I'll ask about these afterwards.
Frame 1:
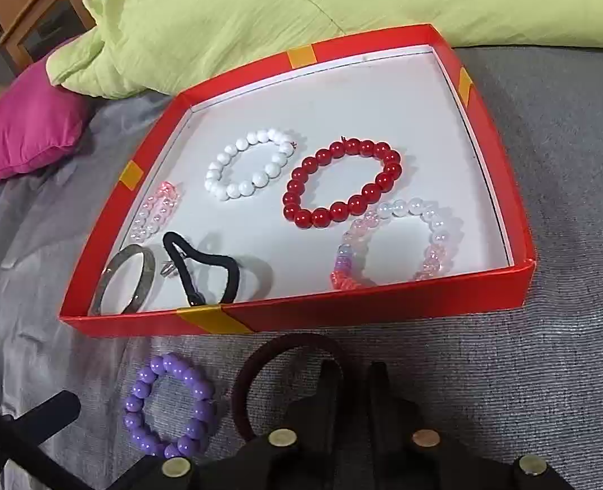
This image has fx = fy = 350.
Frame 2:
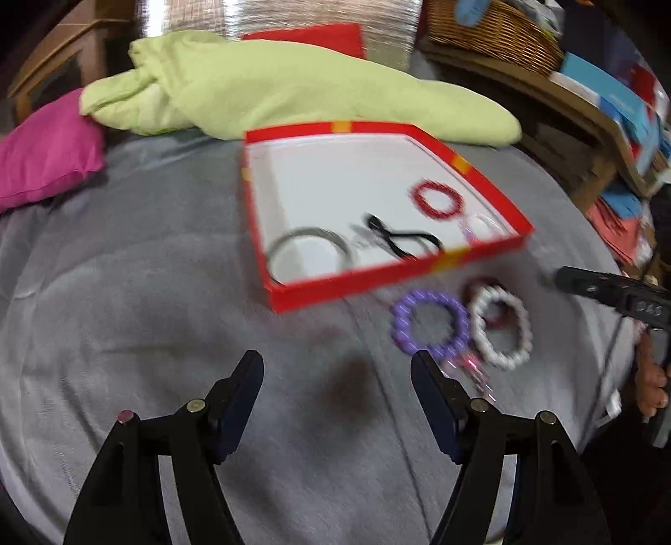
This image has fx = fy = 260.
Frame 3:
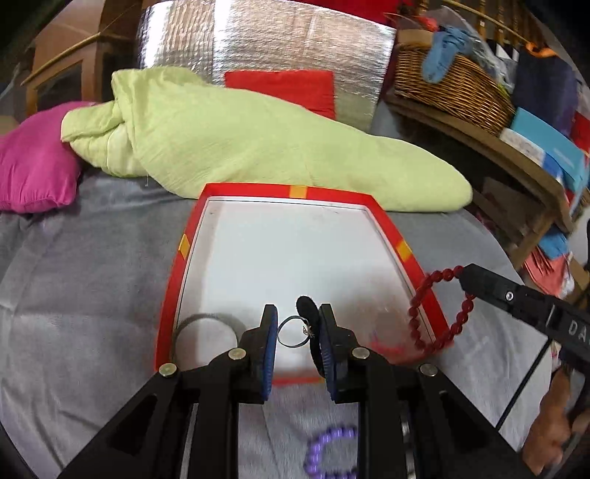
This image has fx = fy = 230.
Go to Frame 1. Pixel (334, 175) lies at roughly 19.4 centimeters from the camera.
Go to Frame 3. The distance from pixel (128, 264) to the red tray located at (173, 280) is 9.2 centimeters.
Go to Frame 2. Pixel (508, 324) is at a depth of 17.8 centimeters.
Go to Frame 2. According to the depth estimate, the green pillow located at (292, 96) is 30.4 centimeters from the camera.
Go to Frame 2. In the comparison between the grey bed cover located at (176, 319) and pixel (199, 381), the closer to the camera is pixel (199, 381).
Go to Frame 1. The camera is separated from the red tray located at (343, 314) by 13.1 centimeters.
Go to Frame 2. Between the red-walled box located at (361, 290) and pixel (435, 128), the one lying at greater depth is pixel (435, 128).
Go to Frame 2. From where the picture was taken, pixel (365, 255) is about 20.3 centimeters away.
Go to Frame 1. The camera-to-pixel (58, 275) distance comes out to 28.4 centimeters.
